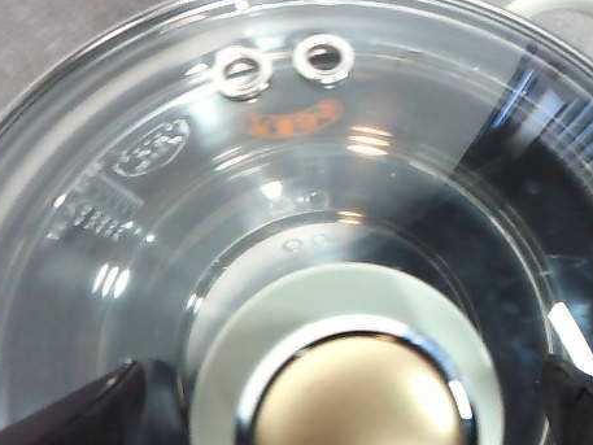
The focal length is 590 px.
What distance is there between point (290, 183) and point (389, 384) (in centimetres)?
13.4

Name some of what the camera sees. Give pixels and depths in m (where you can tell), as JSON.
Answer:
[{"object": "knob", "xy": [354, 428], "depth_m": 0.105}, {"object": "lid glass", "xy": [310, 180]}]

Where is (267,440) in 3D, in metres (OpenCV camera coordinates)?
(-0.005, 0.040, 0.106)

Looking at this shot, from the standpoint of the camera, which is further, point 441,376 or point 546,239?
point 546,239

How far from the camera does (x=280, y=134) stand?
0.210m

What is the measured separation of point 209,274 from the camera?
24.2 cm

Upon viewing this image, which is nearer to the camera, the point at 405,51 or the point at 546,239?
the point at 405,51

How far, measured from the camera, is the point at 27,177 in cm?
17.8

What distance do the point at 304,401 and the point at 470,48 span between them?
13.0 centimetres

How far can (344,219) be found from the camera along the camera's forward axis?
24.6 cm

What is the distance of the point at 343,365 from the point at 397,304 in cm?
2.6

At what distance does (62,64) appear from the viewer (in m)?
0.176

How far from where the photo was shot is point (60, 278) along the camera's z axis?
20.1 centimetres

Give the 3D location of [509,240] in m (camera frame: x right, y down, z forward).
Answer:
(0.084, 0.007, 0.228)

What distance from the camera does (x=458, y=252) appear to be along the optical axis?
242 millimetres

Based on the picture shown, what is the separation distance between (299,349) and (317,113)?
0.370ft

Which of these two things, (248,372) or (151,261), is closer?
(248,372)

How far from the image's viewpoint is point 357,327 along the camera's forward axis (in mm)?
110
